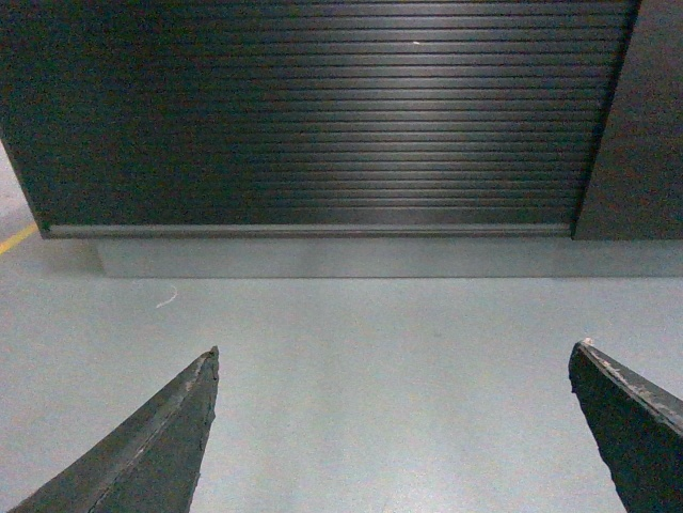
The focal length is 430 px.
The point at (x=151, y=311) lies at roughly 1.184 metres from the camera.
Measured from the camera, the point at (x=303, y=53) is 0.857 metres away.
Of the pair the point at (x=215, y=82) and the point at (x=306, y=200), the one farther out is the point at (x=306, y=200).
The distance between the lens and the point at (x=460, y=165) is 0.961 metres.
